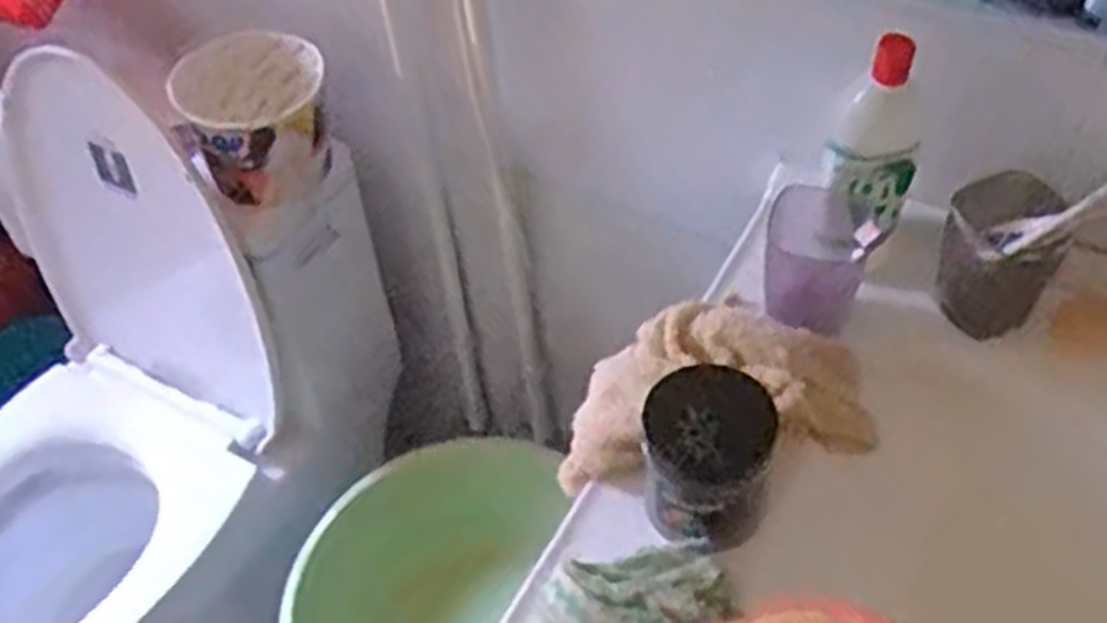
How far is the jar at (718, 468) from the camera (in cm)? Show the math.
Edges: (711, 363), (711, 551)
Actual size ≈ 11.7 cm
Size in the image = 551 − 363 = 188 px
Focal length ≈ 1090 px
Distance = focal length × actual size / size in the image = 1090 × 11.7 / 188 = 67.8 cm
